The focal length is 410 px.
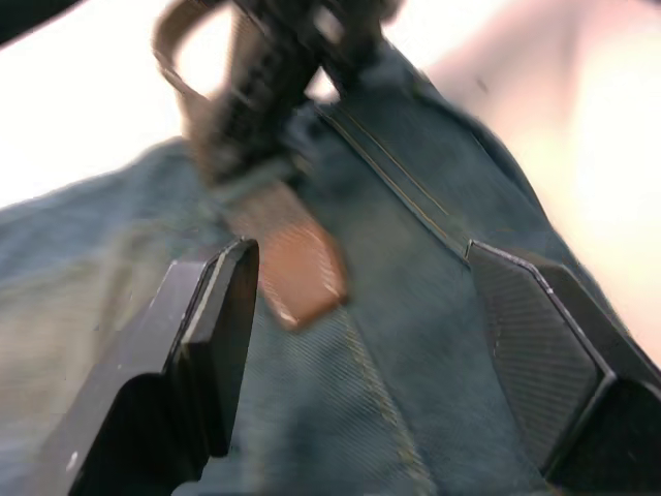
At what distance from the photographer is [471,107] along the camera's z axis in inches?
7.83

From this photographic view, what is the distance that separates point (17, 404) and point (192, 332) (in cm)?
18.1

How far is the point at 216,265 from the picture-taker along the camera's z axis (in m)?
0.08

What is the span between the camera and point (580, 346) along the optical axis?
0.200ft

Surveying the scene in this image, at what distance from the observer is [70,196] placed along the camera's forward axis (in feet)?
0.89

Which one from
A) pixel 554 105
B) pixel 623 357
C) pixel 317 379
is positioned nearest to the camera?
pixel 623 357

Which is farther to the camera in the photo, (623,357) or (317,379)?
(317,379)

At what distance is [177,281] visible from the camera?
0.231 ft

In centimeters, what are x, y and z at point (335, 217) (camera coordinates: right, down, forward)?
(0.3, -1.2, 17.2)

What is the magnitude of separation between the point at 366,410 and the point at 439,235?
68 mm

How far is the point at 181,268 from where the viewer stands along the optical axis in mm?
74

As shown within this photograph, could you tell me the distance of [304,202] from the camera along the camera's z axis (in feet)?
0.59

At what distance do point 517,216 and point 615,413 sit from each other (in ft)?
0.34

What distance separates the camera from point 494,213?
15.3cm

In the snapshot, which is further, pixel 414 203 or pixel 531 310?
pixel 414 203

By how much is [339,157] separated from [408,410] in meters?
0.12

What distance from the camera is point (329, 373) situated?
0.13 metres

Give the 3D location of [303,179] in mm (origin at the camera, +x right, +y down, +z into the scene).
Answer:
(-12, -31, 188)

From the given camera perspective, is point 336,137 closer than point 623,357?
No

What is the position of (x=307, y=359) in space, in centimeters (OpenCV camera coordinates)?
(-0.7, 3.8, 13.9)

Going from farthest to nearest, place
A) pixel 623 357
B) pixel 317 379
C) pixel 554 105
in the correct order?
pixel 554 105 → pixel 317 379 → pixel 623 357

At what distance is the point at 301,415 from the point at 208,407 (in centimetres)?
7.0

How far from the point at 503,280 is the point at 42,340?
21.8cm
